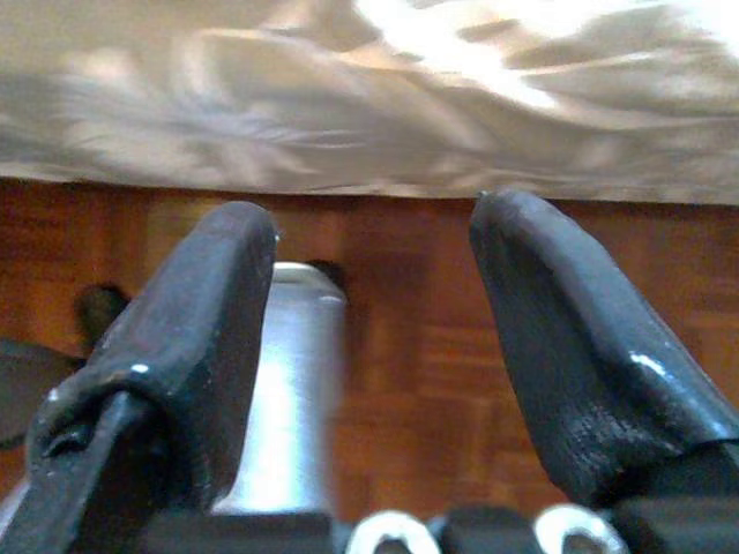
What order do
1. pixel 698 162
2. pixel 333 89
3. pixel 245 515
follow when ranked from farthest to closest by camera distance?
pixel 698 162, pixel 333 89, pixel 245 515

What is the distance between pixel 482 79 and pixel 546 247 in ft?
0.861

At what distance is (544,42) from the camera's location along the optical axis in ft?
0.885

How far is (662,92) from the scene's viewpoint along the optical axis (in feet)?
1.018

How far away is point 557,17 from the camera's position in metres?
0.260

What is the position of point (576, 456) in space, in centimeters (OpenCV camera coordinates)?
(2.9, 2.6, 6.4)

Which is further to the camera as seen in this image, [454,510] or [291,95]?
[291,95]

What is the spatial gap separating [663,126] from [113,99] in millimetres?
417

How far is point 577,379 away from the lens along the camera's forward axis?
0.062 metres

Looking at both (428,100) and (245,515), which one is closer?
(245,515)

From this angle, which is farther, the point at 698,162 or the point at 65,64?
the point at 698,162

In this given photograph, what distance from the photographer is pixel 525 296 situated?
0.076 metres

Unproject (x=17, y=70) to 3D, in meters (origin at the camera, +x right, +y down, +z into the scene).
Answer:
(-0.230, -0.135, 0.306)

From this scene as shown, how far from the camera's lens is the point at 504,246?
0.278 ft

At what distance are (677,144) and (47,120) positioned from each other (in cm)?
52.0

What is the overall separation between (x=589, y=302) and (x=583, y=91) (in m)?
0.302

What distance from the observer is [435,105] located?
32.7 centimetres

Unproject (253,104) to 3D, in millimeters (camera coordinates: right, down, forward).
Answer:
(-83, -125, 339)

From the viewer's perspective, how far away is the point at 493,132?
1.174ft

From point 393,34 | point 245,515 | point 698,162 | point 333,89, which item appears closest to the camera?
point 245,515

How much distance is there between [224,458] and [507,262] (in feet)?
0.186

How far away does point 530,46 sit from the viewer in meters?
0.273

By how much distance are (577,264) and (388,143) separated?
34.0 centimetres
